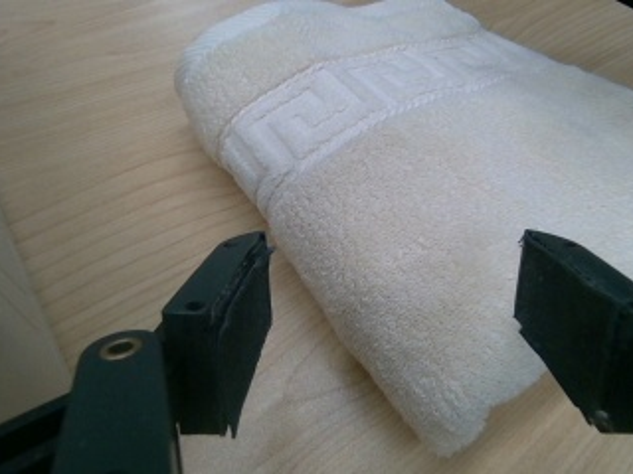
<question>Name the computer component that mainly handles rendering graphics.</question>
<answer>The GPU (graphics processing unit)</answer>
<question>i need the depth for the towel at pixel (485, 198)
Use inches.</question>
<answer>about 5.6in</answer>
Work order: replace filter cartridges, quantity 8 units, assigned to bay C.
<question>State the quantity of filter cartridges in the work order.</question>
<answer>8 units</answer>
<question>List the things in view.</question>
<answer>A folded cream towel, a wood-grain surface and two black gripper fingers are in view.</answer>
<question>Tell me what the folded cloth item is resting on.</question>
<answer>A light wood-grain surface</answer>
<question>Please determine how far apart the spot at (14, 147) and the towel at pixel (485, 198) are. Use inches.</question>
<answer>about 8.5in</answer>
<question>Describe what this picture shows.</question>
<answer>A folded cream towel with a patterned woven band lies on a pale wood-grain surface, with the black fingers of a gripper in the foreground.</answer>
